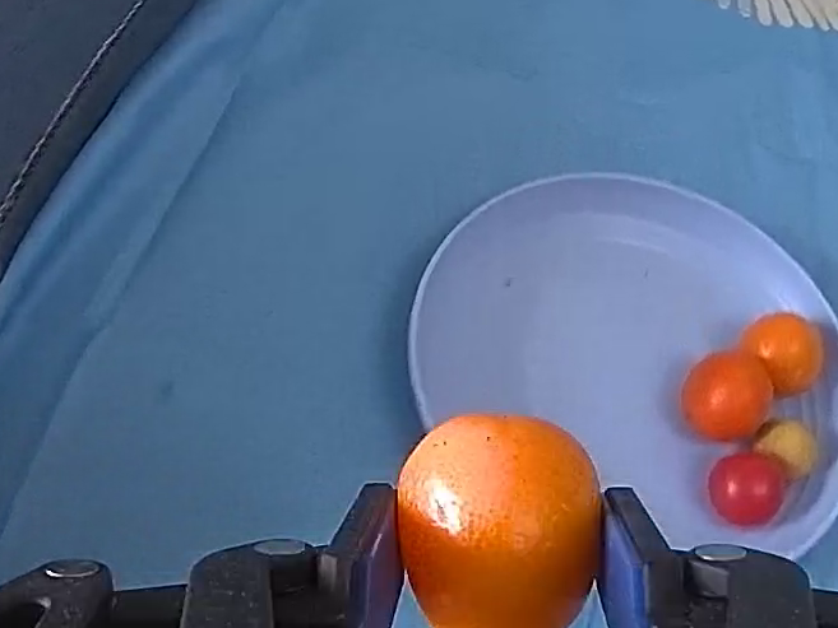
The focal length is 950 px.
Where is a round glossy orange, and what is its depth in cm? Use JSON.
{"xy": [500, 531], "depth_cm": 12.6}
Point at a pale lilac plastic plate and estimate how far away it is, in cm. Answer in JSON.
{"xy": [532, 270], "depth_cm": 41.7}
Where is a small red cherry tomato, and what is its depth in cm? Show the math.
Location: (745, 487)
Opposite edges: (729, 525), (761, 454)
Span in pixels = √((761 − 729)² + (525 − 454)²) = 78 px
Actual span ≈ 3.1 cm
Distance = focal length × actual span ÷ span in pixels = 950 × 3.1 ÷ 78 = 37.8 cm
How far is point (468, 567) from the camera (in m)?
0.126
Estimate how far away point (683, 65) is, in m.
0.520
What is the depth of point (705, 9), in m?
0.550
